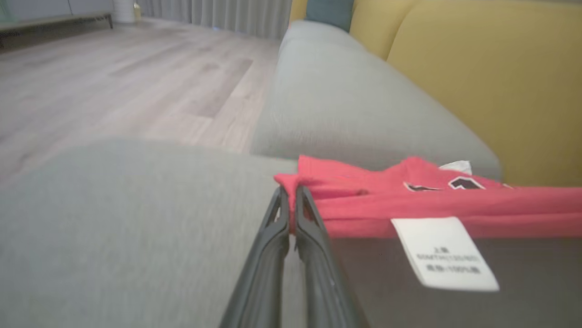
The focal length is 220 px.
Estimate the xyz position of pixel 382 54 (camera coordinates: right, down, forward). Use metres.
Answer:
(0.583, -0.759, 1.393)

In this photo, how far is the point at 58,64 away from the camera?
1288mm

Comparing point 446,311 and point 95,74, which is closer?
point 446,311

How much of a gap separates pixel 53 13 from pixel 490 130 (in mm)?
2731

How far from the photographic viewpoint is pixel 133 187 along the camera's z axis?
0.690 ft

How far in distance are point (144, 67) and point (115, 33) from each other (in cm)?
103.3

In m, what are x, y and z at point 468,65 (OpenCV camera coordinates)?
(0.563, -0.344, 0.680)

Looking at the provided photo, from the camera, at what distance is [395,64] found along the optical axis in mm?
1152

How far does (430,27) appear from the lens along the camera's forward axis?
90.6 centimetres

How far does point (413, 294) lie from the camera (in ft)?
0.528

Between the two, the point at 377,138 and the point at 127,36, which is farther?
the point at 127,36

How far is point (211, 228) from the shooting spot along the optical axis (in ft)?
0.599

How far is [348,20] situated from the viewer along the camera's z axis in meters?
2.159

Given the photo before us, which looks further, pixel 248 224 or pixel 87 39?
pixel 87 39

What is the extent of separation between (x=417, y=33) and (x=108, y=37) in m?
2.438

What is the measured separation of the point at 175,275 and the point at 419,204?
155mm

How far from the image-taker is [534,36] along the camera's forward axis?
1.626 feet

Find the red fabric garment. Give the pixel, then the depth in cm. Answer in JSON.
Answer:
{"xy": [409, 205], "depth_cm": 10.3}
